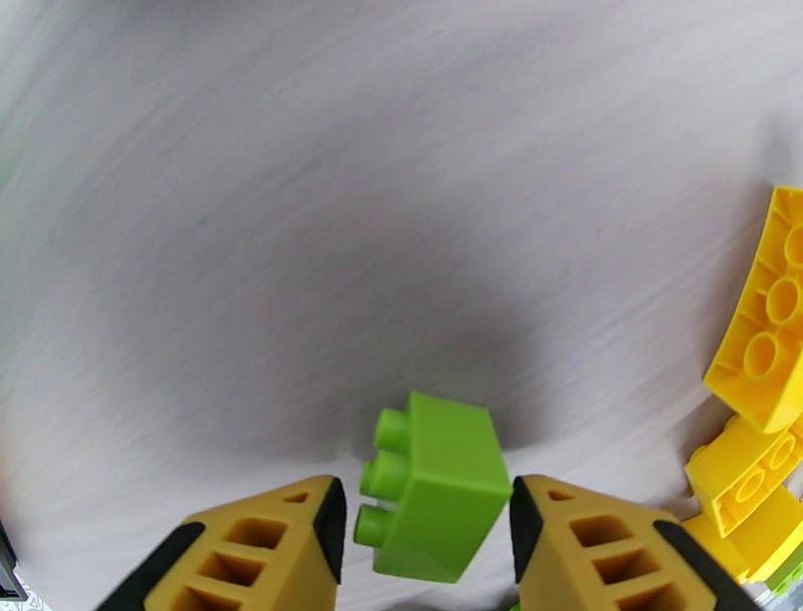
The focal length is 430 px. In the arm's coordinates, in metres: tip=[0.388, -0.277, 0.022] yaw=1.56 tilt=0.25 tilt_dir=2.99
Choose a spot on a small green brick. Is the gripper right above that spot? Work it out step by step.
Small green brick: at (439, 473)
Going straight down, the gripper lands at: (421, 508)
Error right in the picture: about 0.001 m
Error up in the picture: about 0.024 m
Picture right, in the arm's axes = (cos(yaw), sin(yaw)) = (cos(1.56), sin(1.56)) = (0.011, 1.000)
Picture up, in the arm's axes = (-sin(yaw), cos(yaw)) = (-1.000, 0.011)
Move = error right * picture right + error up * picture up = 0.001 * (0.011, 1.000) + 0.024 * (-1.000, 0.011) = (-0.024, 0.001) m
Target = tip + move = (0.388, -0.277) + (-0.024, 0.001) = (0.364, -0.276) m
Distance to move = sqrt((-0.024)^2 + 0.001^2) = 0.024 m
Lined up (within 0.02 m)? 0.024 >= 0.02, so no
